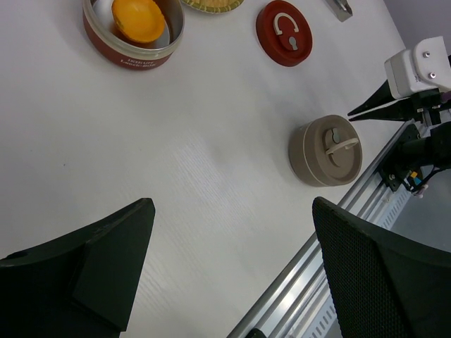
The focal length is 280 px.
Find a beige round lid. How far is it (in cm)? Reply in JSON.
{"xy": [332, 146], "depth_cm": 43.9}
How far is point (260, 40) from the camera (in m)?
0.471
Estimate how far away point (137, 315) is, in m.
0.321
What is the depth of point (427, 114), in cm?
30.0
